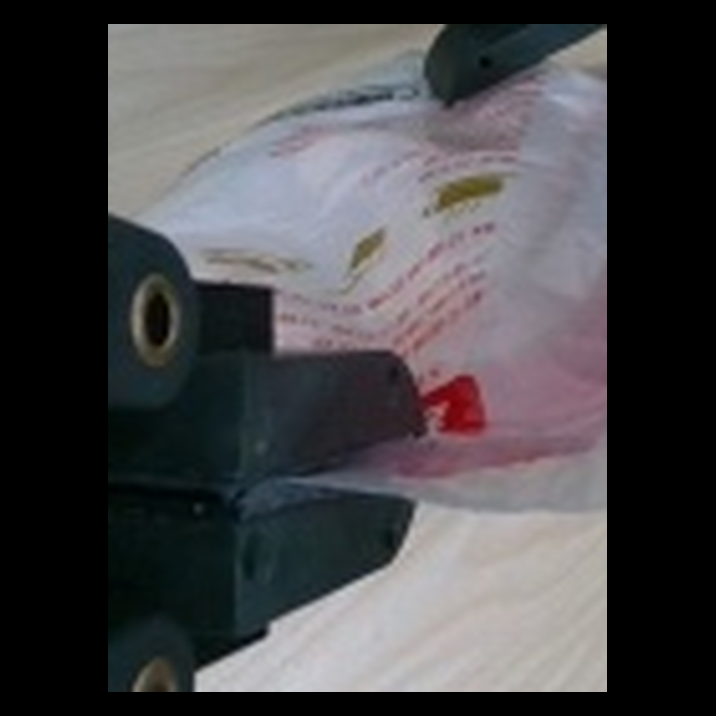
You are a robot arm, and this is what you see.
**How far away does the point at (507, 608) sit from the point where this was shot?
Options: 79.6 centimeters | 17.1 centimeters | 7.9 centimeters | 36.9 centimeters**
36.9 centimeters

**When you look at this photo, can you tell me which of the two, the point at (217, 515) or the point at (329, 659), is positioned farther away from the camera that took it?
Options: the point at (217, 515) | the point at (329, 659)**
the point at (329, 659)

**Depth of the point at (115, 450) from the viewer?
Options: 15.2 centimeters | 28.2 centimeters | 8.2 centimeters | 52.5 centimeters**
8.2 centimeters

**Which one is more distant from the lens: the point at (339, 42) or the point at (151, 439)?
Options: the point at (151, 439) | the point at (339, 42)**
the point at (339, 42)

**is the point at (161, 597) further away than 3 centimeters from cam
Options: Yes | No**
Yes

